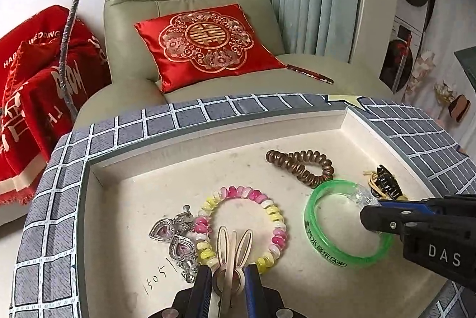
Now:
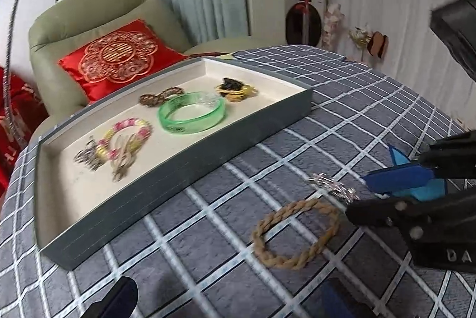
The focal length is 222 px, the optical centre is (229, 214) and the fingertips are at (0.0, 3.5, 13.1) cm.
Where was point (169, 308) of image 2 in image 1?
out of view
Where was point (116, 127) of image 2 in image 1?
[226, 193]
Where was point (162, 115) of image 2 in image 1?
[313, 221]
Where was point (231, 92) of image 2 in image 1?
[386, 198]
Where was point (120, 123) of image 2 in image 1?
[235, 188]
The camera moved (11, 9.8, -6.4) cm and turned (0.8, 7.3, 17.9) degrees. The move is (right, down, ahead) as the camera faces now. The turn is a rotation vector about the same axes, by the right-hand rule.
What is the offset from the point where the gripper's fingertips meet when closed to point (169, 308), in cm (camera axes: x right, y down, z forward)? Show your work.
In image 1: out of view, so can't triangulate
Depth by eye ≈ 12.0 cm
Right of the camera ≈ -3.5 cm
Down from the camera ≈ 5.5 cm
From the fingertips = (right, down, depth) - fingertips = (-3.5, 5.5, 12.0) - (0.0, 3.5, 13.1) = (-3.5, 2.0, -1.1) cm
Between the fingers? maybe
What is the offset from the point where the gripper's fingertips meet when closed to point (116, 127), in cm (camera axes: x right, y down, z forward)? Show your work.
In image 1: (226, 193)
Lens distortion: too large to triangulate
Depth by eye ≈ 23.1 cm
Right of the camera ≈ -13.8 cm
Down from the camera ≈ -10.6 cm
From the fingertips = (right, down, depth) - fingertips = (-13.8, -10.6, 23.1) - (0.0, 3.5, 13.1) = (-13.8, -14.1, 10.0) cm
Between the fingers? no
